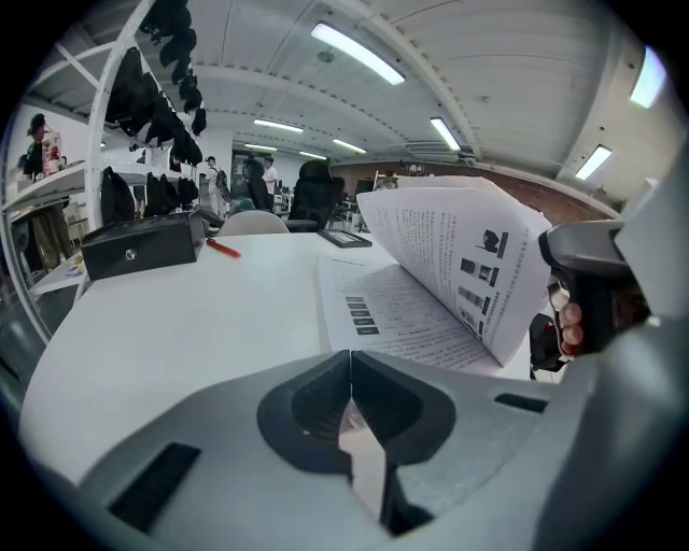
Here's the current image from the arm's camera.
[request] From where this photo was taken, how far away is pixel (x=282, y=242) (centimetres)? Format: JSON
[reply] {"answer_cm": 38.8}
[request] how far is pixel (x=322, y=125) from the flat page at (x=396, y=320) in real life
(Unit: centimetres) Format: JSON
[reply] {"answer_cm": 498.4}
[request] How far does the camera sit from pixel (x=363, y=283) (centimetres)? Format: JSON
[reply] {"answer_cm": 23.7}
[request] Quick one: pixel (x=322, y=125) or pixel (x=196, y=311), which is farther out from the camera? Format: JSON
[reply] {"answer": "pixel (x=322, y=125)"}
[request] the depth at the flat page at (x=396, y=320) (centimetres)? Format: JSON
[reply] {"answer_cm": 17.4}
